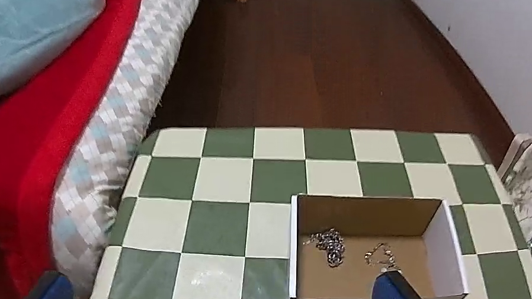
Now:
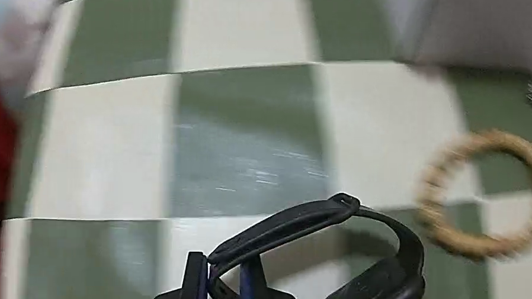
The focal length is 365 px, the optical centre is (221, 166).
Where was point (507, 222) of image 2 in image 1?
out of view
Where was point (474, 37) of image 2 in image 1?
out of view
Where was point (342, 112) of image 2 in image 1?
out of view
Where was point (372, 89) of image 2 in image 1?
out of view
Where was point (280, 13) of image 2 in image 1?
[229, 287]
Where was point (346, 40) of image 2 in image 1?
out of view
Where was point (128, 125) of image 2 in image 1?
out of view
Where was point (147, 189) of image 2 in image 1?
out of view
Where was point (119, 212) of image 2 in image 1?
out of view
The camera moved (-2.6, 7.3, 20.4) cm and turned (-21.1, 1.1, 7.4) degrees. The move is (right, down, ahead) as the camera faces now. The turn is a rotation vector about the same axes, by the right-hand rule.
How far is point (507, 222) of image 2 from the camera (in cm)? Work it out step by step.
Match in image 1: out of view, so can't triangulate
Estimated depth: about 13.3 cm
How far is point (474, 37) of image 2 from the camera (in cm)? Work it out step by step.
Match in image 1: out of view, so can't triangulate
Estimated depth: about 14.1 cm
